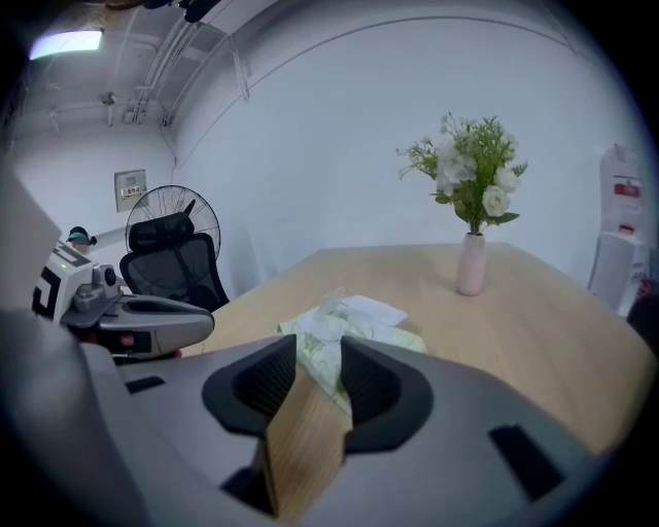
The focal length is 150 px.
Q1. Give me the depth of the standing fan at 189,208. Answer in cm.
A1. about 86.6 cm

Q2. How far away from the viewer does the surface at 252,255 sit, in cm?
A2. about 128.4 cm

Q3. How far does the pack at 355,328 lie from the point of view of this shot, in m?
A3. about 0.157 m

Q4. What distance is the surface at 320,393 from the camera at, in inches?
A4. about 5.7 in

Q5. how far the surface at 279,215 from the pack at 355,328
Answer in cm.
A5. about 98.9 cm

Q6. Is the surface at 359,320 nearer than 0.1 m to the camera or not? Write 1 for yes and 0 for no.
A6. 0

